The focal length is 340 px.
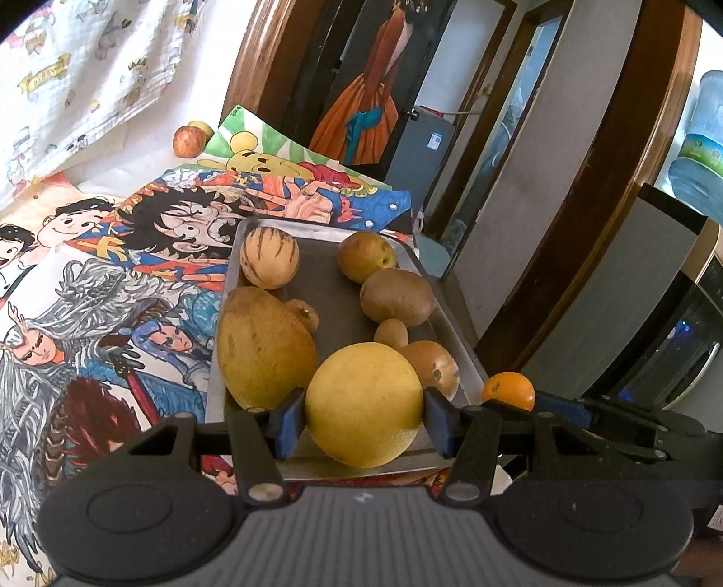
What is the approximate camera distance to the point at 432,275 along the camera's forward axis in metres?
1.954

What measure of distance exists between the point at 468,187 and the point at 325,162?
194.3cm

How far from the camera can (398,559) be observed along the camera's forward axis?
1.62 inches

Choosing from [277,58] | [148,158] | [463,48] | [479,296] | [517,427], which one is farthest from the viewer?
[463,48]

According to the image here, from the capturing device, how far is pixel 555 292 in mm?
806

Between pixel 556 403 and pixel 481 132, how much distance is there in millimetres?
2430

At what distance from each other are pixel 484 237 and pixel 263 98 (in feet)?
4.230

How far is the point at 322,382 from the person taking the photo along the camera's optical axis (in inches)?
5.42

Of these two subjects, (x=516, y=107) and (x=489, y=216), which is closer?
(x=489, y=216)

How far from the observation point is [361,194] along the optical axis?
1.490ft

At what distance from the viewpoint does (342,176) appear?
24.88 inches

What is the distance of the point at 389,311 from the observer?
0.266 metres

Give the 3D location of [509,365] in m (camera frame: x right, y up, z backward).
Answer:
(0.436, -0.158, -0.943)

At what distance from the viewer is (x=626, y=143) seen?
0.588 metres

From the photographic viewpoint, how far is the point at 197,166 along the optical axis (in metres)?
0.468

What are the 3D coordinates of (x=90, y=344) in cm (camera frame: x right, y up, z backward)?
(-17.9, -2.0, -16.4)

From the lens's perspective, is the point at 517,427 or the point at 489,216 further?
the point at 489,216

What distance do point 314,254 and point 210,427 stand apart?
11.02 inches

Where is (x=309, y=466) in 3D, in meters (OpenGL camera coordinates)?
(-0.028, -0.078, -0.158)

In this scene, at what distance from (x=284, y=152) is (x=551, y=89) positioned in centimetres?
136.6

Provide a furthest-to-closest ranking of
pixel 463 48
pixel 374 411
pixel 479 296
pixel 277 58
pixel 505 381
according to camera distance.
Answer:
pixel 463 48 → pixel 479 296 → pixel 277 58 → pixel 505 381 → pixel 374 411

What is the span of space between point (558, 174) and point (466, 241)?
0.751 metres
